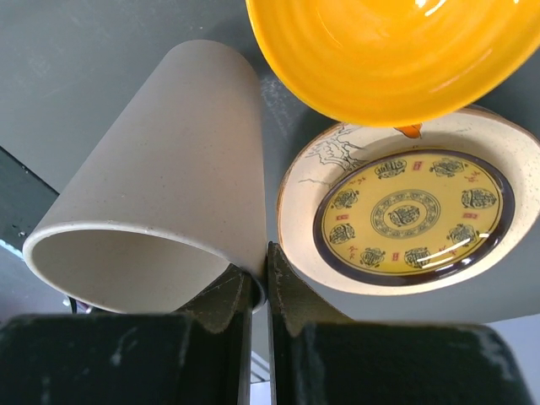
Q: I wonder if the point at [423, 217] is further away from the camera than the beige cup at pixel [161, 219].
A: yes
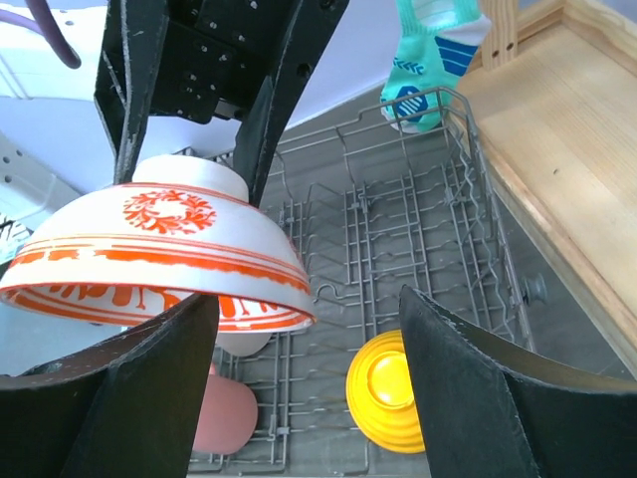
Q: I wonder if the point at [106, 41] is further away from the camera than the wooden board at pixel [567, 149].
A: no
